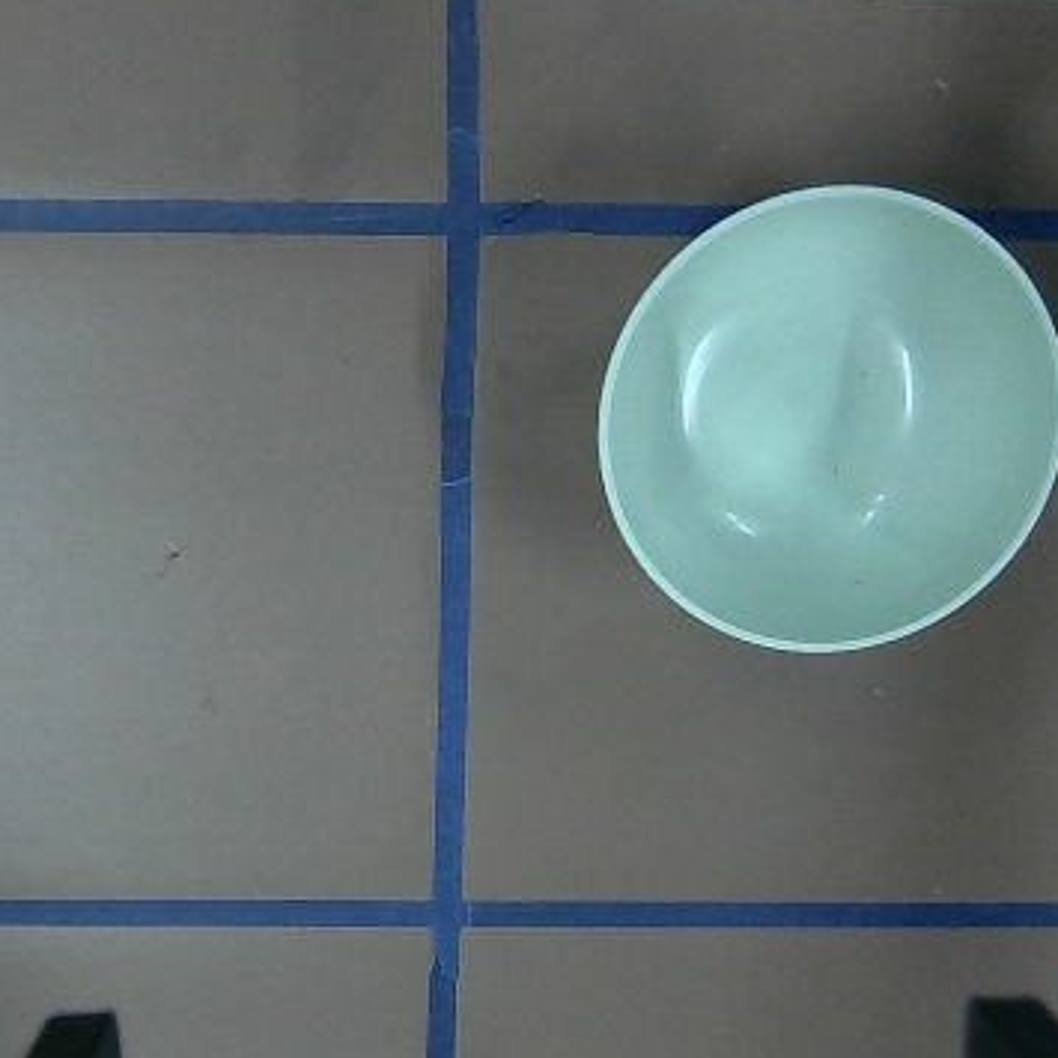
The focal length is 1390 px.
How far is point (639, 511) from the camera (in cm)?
42.2
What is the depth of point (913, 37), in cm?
42.8
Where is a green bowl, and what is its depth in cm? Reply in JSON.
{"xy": [835, 412], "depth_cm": 44.9}
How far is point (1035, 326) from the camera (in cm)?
39.3
